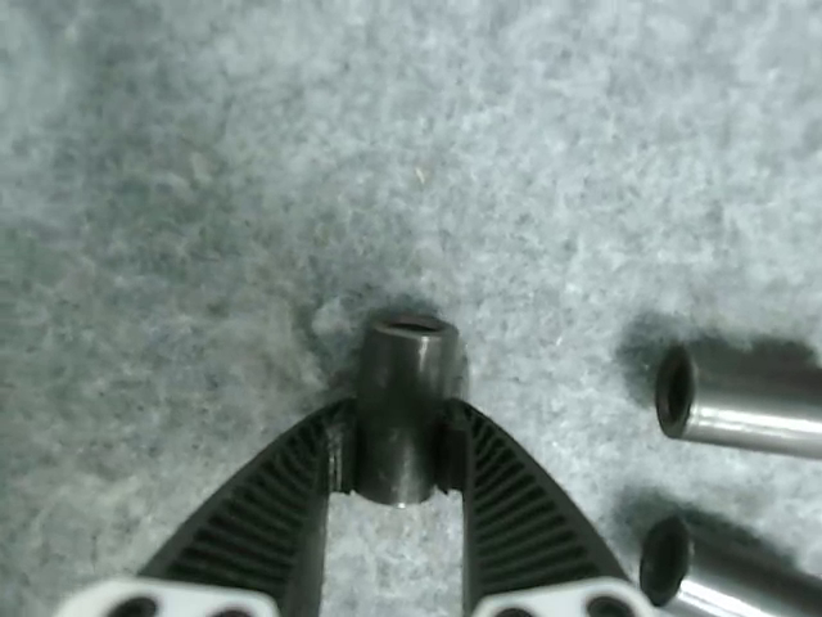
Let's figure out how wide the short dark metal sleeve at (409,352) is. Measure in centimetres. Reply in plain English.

1.6 cm wide.

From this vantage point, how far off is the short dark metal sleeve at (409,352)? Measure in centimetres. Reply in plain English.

Looks like 10.4 cm.

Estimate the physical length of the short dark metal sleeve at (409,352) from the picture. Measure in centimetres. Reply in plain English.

That's around 3.6 cm.

